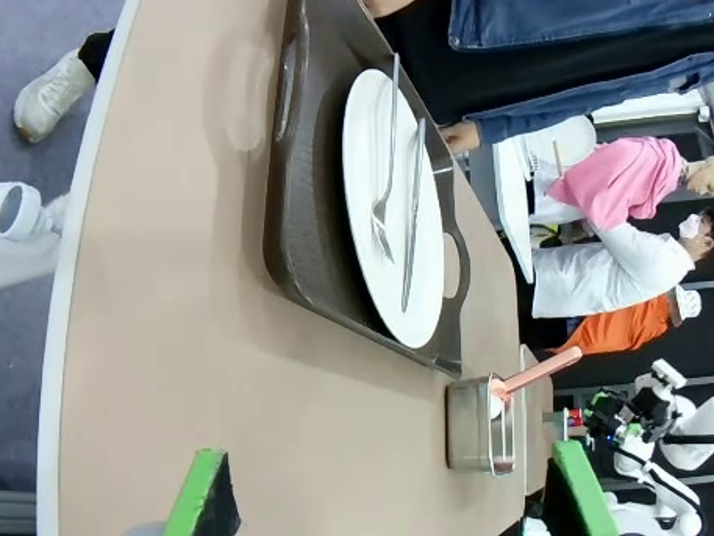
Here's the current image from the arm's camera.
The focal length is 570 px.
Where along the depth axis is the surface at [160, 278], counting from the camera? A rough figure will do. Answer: about 25 centimeters
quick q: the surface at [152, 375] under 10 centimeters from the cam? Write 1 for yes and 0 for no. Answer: 0
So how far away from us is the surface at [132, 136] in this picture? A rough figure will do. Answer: about 24 centimeters
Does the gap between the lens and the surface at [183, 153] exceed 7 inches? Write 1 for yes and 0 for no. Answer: 1
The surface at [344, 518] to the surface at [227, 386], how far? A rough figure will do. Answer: about 16 centimeters
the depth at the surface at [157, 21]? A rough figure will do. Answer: about 26 centimeters
